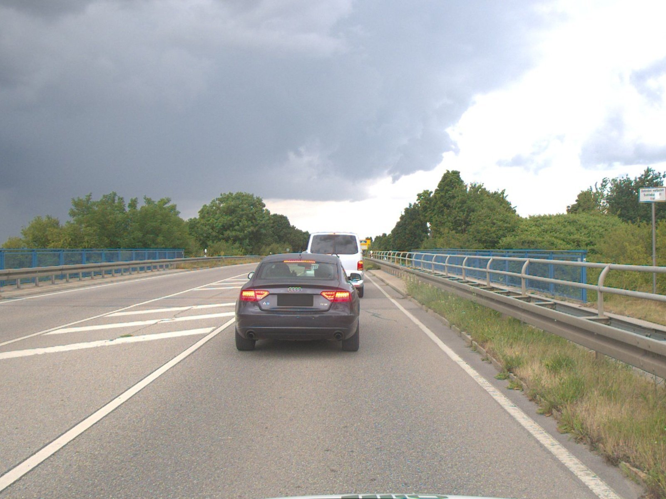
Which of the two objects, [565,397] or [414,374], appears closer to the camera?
[565,397]

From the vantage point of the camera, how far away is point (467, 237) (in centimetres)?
4924

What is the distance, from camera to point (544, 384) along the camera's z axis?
6126 millimetres

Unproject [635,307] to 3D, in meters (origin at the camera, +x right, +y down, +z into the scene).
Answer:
(6.50, 1.18, 14.19)

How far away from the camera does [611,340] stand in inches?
259

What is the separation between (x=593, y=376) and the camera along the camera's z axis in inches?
258

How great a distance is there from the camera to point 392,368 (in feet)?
28.1

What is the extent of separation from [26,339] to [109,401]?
5158mm

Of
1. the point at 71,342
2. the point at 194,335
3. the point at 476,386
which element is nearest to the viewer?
the point at 476,386

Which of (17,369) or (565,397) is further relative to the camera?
(17,369)

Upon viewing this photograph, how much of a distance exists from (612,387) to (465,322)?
19.1ft

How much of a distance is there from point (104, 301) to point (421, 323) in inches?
387

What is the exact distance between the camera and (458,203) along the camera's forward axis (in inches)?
2039

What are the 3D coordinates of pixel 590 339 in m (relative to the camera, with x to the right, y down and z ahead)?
(2.76, 0.92, 7.11)

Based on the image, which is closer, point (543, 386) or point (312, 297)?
point (543, 386)

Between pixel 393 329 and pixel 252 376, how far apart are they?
16.6ft

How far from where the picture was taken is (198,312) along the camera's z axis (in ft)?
51.7

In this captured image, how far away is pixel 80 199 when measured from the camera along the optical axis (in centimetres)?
4544

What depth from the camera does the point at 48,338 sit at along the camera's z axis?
11.2 m

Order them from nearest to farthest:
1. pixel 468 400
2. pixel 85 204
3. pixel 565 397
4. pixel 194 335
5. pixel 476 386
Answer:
pixel 565 397, pixel 468 400, pixel 476 386, pixel 194 335, pixel 85 204

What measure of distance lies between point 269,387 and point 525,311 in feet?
14.2

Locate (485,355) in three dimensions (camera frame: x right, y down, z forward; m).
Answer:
(2.17, 1.44, 9.52)

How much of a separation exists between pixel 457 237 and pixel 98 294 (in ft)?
110
